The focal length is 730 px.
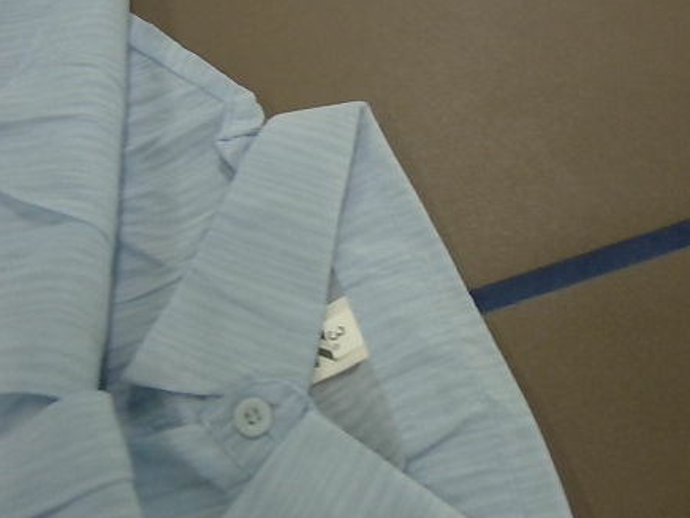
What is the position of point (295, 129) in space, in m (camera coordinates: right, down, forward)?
(-0.020, -0.053, 0.298)

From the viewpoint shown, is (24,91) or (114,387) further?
(24,91)

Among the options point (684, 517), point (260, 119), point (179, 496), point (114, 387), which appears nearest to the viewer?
point (684, 517)

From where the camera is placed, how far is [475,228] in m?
0.267

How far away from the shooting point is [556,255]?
0.842 ft

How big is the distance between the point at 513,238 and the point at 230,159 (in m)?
0.117

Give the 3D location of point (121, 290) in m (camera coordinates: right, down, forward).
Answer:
(-0.082, 0.012, 0.278)

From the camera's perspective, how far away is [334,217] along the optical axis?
0.905 ft

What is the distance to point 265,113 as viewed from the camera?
0.310m

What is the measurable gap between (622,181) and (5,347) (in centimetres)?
22.9

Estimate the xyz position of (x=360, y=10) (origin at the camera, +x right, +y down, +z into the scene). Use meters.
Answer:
(0.007, -0.113, 0.329)

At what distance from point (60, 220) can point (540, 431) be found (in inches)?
7.74

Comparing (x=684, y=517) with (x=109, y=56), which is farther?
(x=109, y=56)

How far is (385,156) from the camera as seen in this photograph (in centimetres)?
28.6

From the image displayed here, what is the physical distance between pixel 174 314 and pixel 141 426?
40mm

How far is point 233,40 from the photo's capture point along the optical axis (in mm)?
332

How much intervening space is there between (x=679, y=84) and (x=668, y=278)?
0.290 feet

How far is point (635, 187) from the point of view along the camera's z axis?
0.265 meters

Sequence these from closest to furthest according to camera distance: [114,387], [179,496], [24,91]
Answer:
1. [179,496]
2. [114,387]
3. [24,91]

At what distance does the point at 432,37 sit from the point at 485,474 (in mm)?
187

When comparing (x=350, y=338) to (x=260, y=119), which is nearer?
(x=350, y=338)

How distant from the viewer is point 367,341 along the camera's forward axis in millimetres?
249

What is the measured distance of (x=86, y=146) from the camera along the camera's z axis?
12.21 inches
